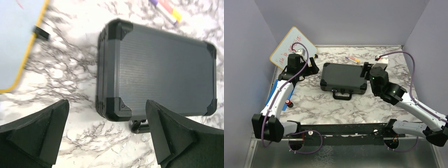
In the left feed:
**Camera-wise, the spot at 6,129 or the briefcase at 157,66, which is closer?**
spot at 6,129

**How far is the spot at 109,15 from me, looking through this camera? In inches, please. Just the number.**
14.6

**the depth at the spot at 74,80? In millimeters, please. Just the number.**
331

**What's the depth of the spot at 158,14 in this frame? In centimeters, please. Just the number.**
43.7

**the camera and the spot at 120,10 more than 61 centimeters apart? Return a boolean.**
false

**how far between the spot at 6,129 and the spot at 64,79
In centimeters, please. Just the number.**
26.2

